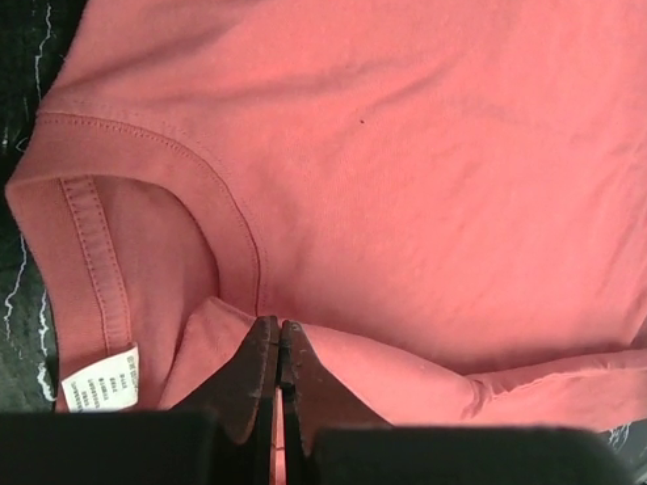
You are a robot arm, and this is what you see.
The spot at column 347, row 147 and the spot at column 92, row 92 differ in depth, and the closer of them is the spot at column 92, row 92.
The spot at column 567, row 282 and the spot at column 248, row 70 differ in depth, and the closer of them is the spot at column 248, row 70.
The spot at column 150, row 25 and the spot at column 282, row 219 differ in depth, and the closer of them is the spot at column 150, row 25.
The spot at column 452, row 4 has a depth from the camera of 273 millimetres.
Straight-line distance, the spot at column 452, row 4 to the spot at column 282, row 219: 144 millimetres.
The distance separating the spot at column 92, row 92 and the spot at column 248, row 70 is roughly 65 millimetres.
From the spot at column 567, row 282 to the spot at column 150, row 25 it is 367 millimetres.
